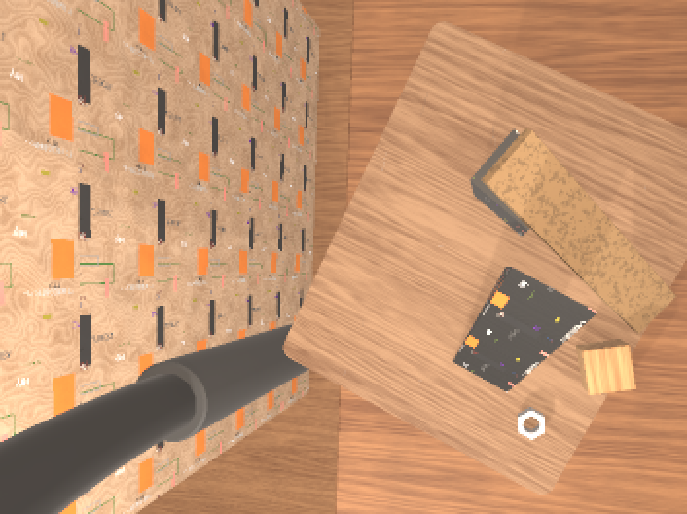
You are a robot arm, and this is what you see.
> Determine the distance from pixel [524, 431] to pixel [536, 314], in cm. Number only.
19
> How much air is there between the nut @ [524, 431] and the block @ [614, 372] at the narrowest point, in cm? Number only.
5
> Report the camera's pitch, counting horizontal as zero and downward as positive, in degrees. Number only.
75
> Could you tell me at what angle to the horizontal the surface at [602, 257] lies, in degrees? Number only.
36
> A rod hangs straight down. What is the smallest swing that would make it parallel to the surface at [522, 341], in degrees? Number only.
31
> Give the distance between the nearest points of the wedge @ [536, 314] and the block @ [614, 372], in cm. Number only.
3
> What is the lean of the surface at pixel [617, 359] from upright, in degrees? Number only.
90
